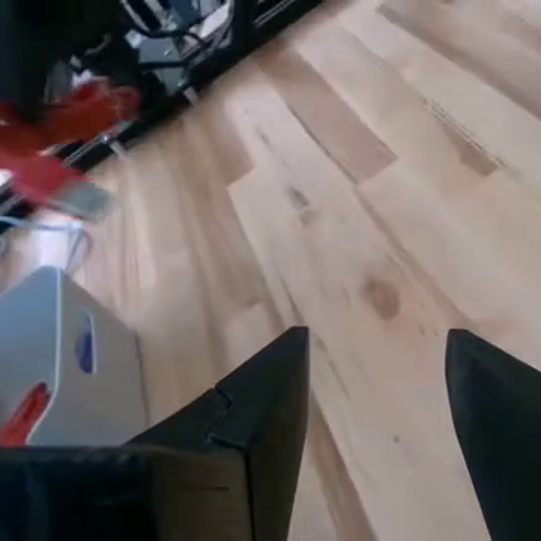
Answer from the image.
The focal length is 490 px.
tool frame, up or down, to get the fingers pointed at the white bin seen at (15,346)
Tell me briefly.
Shift down.
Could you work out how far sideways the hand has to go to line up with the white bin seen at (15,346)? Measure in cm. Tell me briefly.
25.9 centimeters left or so.
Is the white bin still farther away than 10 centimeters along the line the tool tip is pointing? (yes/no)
yes
